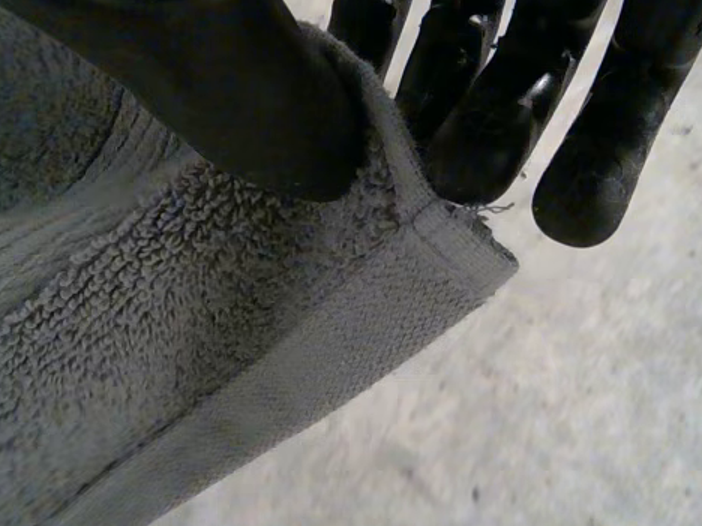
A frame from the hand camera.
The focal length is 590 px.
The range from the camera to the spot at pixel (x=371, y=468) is 20.9 in.
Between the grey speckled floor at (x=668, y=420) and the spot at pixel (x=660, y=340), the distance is 3.1 in.
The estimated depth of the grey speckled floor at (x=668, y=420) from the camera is 21.6 in.
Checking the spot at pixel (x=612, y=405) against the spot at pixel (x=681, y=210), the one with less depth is the spot at pixel (x=612, y=405).
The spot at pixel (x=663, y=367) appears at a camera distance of 22.5 in.
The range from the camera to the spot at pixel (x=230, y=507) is 20.4 in.
